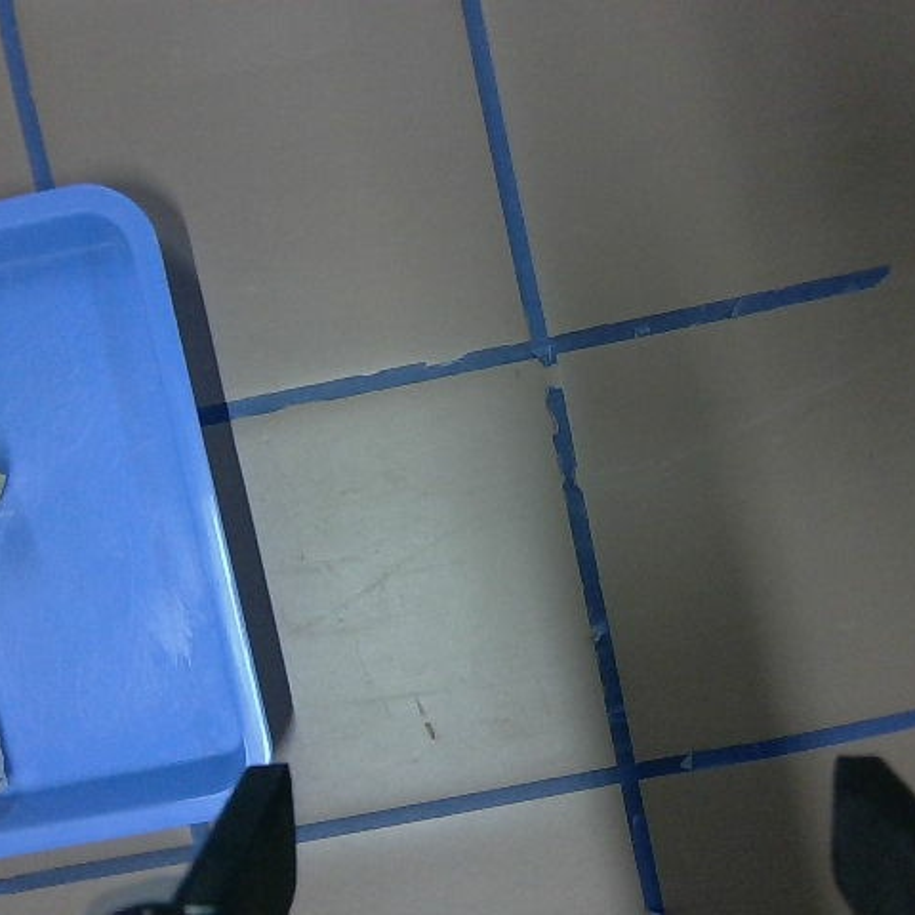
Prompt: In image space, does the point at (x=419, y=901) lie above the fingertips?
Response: No.

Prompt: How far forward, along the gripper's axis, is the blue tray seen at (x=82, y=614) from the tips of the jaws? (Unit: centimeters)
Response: The axial distance from the jaws to the blue tray seen at (x=82, y=614) is 31.4 cm.

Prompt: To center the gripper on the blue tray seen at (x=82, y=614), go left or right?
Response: From the hand's current position, the blue tray seen at (x=82, y=614) is to the left.

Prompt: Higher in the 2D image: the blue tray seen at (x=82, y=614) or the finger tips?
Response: The blue tray seen at (x=82, y=614) is higher in the 2D image.

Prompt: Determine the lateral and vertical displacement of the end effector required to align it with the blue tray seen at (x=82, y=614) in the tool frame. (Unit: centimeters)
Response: Aligning the claw with the blue tray seen at (x=82, y=614) in the tool frame takes 23.5 cm to the left and 6.2 cm down.

